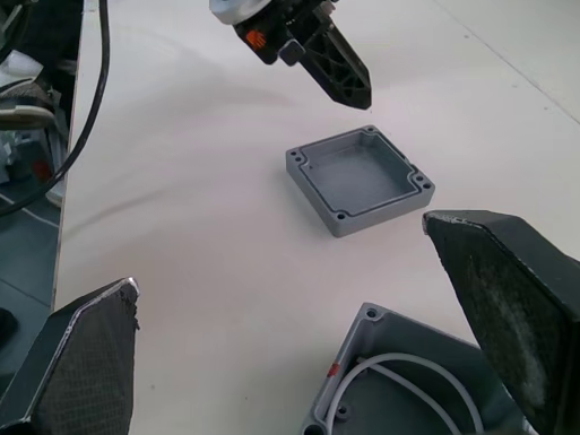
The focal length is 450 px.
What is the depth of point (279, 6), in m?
0.25
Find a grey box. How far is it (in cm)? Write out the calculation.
Position in the image: (360, 182)
Endpoints: (306, 197), (407, 160)
Size in the image = sqrt((407 - 306)**2 + (197 - 160)**2) = 108 px
Physical size ~ 7.1 cm
Distance from the camera = focal length * physical size / size in the image = 450 * 7.1 / 108 = 29.6 cm
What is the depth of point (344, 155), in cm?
31.4
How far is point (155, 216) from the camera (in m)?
0.29
